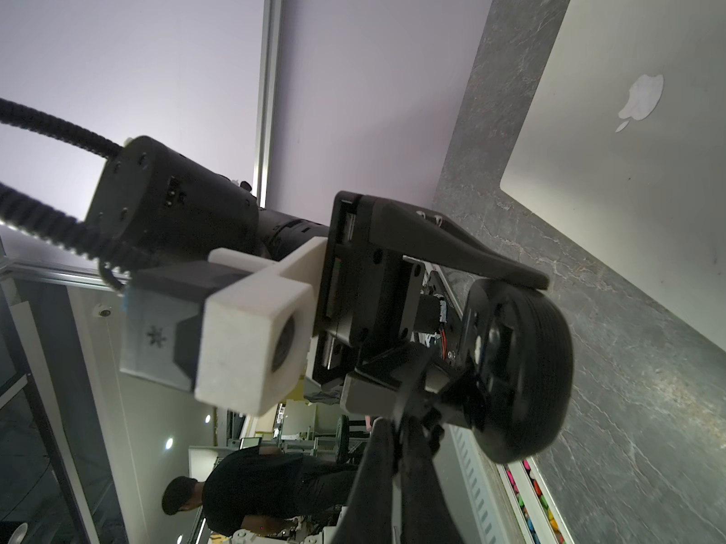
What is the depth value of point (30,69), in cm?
59.6 cm
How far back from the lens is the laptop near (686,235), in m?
0.158 m
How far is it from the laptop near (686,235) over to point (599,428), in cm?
13.6 cm
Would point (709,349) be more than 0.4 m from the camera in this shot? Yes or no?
no
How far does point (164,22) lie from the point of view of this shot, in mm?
561 mm
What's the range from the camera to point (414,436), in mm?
86 mm
